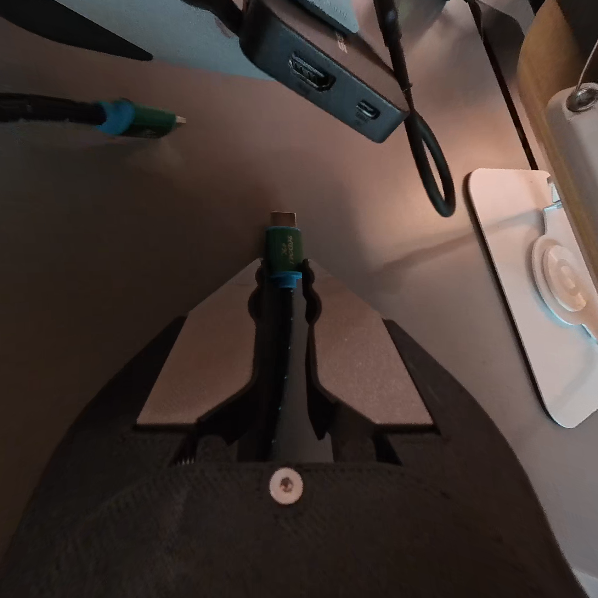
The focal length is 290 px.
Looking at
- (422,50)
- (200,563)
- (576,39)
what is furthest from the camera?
(422,50)

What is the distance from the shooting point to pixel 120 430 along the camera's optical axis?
2.41 inches

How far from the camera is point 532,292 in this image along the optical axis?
0.26 metres

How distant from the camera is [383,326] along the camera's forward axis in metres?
0.09

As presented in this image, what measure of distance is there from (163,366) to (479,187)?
0.29 meters

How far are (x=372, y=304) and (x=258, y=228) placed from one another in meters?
0.09

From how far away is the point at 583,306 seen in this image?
274mm

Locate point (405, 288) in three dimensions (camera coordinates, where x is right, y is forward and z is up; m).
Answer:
(0.072, 0.198, 0.008)

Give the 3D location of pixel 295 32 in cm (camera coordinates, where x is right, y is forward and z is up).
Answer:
(-0.1, 7.5, 7.3)

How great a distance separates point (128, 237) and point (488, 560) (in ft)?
0.49

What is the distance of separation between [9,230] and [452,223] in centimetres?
27.4

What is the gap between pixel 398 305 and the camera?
0.19 metres

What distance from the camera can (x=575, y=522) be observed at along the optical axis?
223 mm

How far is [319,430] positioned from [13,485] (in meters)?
0.11

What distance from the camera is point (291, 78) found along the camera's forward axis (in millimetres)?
85

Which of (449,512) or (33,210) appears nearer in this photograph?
(449,512)

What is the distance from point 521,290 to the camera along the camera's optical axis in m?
0.25

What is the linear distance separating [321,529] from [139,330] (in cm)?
10.7

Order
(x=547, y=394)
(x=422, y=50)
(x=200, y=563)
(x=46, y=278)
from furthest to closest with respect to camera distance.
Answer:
(x=422, y=50), (x=547, y=394), (x=46, y=278), (x=200, y=563)

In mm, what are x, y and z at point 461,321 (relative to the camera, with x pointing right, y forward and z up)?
(118, 215, -16)

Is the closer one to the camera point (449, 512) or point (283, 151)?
point (449, 512)

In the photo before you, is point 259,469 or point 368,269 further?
point 368,269

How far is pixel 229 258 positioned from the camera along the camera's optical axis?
147mm
